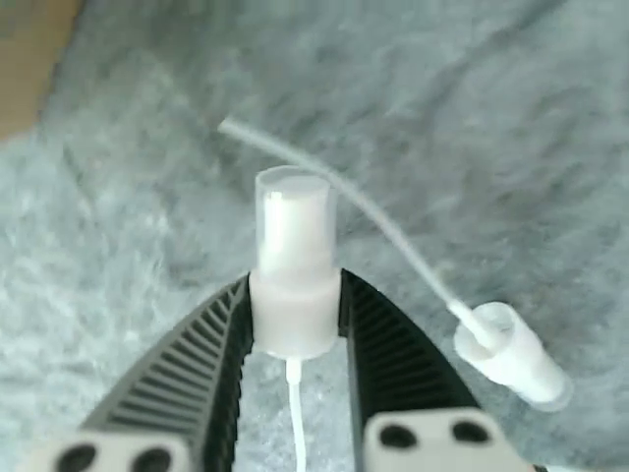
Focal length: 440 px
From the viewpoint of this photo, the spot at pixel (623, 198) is 14 centimeters away.
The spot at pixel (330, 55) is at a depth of 13 centimeters.
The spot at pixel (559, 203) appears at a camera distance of 14 centimeters.
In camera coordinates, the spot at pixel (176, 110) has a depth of 14 centimeters.
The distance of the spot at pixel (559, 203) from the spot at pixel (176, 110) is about 12 centimeters.
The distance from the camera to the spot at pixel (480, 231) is 15 centimeters.
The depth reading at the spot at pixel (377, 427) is 8 centimeters.
